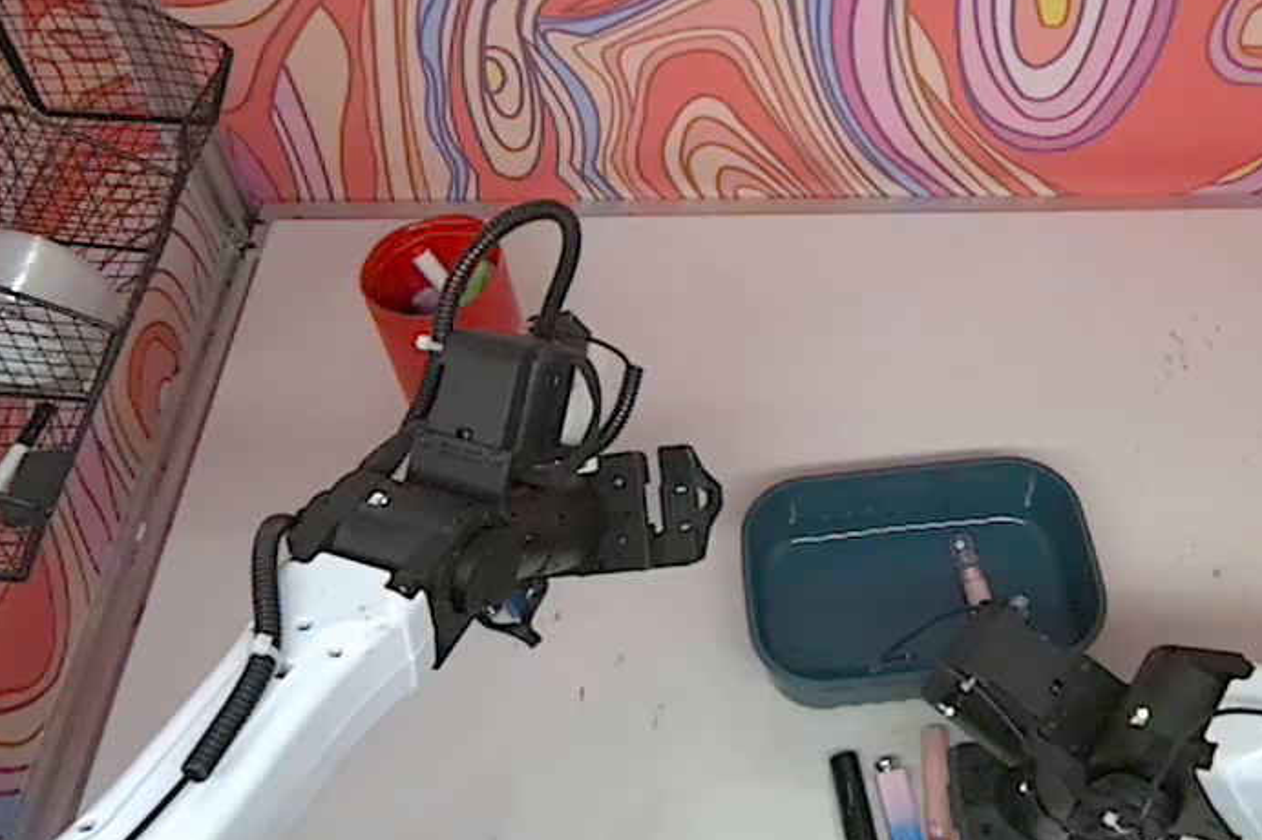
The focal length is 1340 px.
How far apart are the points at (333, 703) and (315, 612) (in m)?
0.04
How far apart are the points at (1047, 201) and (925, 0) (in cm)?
24.7
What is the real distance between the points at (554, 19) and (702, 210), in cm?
23.5
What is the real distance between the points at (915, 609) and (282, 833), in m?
0.54
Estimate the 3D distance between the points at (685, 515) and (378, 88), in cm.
61.5
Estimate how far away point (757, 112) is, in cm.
119.2
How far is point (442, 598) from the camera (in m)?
0.56
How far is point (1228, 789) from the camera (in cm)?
57.1
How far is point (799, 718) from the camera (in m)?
0.92
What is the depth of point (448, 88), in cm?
116.7
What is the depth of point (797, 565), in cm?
98.0
